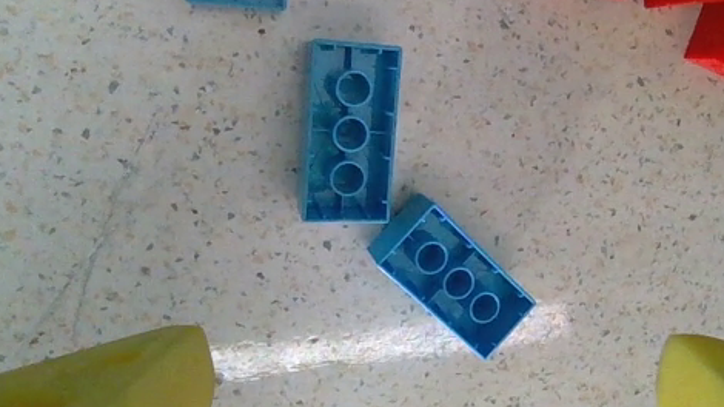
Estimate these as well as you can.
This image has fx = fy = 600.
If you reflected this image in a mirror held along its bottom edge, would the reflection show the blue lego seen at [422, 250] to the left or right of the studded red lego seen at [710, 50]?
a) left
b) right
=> a
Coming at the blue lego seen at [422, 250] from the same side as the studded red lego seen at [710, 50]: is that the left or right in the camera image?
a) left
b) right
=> b
